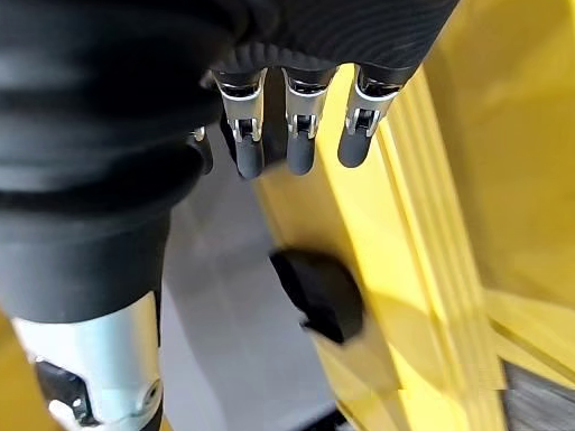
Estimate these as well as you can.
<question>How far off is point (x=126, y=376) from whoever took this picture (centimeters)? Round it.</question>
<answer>Close to 7 cm.</answer>
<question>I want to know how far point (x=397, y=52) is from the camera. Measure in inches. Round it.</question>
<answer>I'd say 3 in.</answer>
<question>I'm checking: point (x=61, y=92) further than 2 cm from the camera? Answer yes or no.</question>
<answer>Yes.</answer>
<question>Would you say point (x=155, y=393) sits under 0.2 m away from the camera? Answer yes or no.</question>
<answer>Yes.</answer>
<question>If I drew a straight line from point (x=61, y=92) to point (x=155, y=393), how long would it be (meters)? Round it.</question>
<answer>They're about 0.07 m apart.</answer>
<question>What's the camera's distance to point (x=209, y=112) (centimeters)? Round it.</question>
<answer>6 cm from the camera.</answer>
